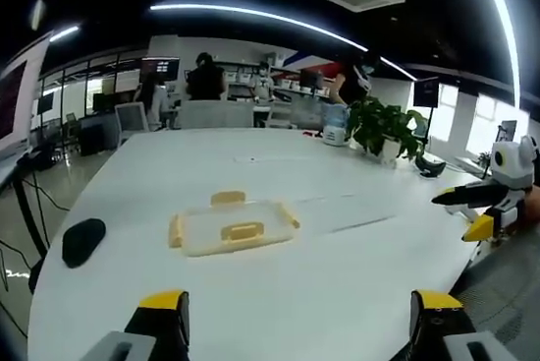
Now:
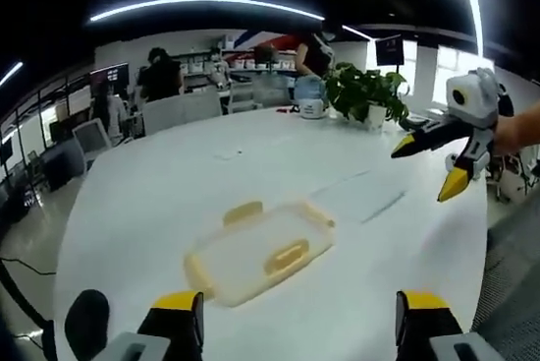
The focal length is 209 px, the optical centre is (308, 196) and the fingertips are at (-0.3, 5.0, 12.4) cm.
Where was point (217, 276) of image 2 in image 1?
[189, 235]
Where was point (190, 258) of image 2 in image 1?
[176, 219]
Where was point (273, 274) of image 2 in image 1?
[227, 241]
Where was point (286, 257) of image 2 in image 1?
[239, 230]
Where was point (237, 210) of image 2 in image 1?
[222, 194]
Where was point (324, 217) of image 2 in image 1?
[291, 217]
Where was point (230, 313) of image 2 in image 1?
[188, 260]
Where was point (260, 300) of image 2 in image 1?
[214, 258]
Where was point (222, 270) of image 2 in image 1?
[195, 232]
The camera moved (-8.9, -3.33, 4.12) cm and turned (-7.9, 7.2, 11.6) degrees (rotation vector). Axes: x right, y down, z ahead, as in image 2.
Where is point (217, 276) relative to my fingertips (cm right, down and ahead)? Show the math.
In image 1: (189, 235)
Lens distortion: too large to triangulate
Estimated depth ~ 20.9 cm
Right of the camera ~ -10.3 cm
Down from the camera ~ 9.1 cm
Offset = (right, down, depth) - fingertips = (-10.3, 9.1, 20.9) - (-0.3, 5.0, 12.4) = (-10.0, 4.1, 8.5) cm
Between the fingers? no
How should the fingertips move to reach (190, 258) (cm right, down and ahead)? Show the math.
In image 1: (176, 219)
Lens distortion: too large to triangulate
Estimated depth ~ 22.3 cm
Right of the camera ~ -14.7 cm
Down from the camera ~ 7.7 cm
Offset = (right, down, depth) - fingertips = (-14.7, 7.7, 22.3) - (-0.3, 5.0, 12.4) = (-14.4, 2.7, 9.9) cm
Between the fingers? no
